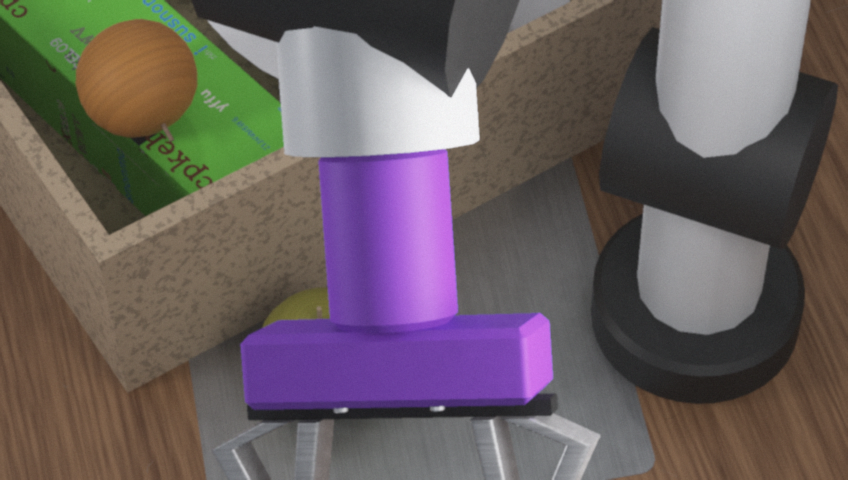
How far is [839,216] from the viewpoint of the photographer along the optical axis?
134.2 cm

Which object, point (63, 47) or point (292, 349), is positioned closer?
point (292, 349)

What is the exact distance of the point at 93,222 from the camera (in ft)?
3.935

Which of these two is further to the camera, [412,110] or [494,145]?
[494,145]

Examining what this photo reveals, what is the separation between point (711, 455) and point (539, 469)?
9.0 cm

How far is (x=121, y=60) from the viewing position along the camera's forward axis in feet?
4.067

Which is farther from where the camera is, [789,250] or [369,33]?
[789,250]

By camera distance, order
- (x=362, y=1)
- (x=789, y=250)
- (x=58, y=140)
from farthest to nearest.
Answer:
(x=58, y=140), (x=789, y=250), (x=362, y=1)

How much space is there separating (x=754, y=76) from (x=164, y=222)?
30.8cm

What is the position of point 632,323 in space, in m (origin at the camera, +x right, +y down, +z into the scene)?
(0.109, 0.044, 1.260)

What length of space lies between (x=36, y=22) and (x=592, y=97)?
1.024 feet

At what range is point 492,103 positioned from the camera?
1284 millimetres

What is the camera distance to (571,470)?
80.2 cm

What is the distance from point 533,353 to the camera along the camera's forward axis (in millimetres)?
800

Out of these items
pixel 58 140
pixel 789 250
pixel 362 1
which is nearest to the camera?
pixel 362 1

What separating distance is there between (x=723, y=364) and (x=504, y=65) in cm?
19.4

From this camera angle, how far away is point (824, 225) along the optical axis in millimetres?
1339

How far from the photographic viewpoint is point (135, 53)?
1.241 metres

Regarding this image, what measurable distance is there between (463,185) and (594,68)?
3.80 inches

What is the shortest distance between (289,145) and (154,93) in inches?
17.73

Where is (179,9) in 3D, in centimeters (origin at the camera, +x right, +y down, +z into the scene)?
(-14.6, -13.8, 143.6)

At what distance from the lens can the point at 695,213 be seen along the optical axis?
1159mm

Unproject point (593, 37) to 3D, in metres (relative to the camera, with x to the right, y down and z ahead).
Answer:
(0.091, -0.109, 1.294)
